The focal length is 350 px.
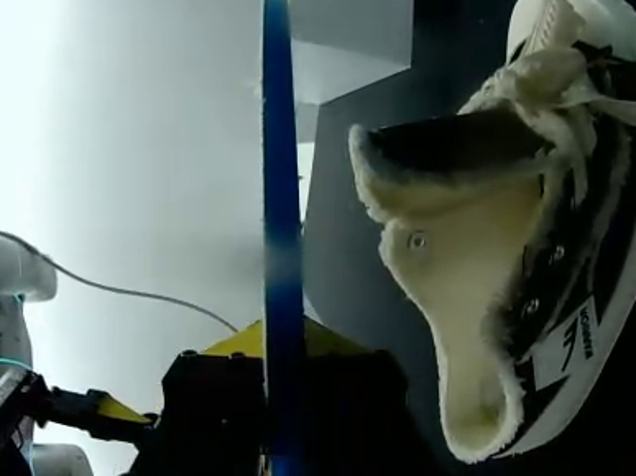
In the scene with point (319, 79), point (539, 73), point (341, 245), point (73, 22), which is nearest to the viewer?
point (539, 73)

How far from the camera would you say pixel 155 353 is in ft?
5.164

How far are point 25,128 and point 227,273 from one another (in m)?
1.262

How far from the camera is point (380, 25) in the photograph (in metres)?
0.316

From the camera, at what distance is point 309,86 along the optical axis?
0.506 m

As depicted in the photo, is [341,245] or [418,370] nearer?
[418,370]

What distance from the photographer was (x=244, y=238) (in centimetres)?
158.7

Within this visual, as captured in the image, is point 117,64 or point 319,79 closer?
point 319,79

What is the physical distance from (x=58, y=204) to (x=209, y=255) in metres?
0.799

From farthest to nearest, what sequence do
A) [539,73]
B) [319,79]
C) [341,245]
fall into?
[341,245] > [319,79] > [539,73]

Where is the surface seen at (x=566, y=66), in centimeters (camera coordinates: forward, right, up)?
(8.4, 8.6, 5.3)

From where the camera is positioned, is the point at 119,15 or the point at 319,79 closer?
the point at 319,79

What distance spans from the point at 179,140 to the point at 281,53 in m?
1.476

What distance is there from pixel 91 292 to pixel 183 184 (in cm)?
73.3

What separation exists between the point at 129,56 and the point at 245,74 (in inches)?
21.95

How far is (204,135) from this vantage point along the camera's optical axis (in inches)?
55.75

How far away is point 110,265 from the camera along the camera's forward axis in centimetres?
144.0

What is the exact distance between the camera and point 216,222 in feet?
5.022

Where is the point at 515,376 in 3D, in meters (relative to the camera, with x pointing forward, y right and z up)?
(0.106, 0.074, -0.053)

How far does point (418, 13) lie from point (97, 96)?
149.6cm

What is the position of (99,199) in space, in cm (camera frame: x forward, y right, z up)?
(136.1, -100.2, 15.6)

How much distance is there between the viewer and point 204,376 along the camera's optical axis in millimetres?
77

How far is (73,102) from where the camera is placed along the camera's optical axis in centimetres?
121.1
